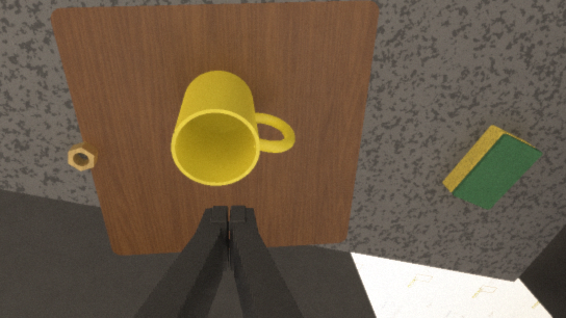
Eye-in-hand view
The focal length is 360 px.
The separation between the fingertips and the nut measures 273 mm.
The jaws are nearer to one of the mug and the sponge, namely the mug.
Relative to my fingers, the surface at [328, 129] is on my right.
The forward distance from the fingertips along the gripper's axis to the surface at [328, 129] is 221 mm.
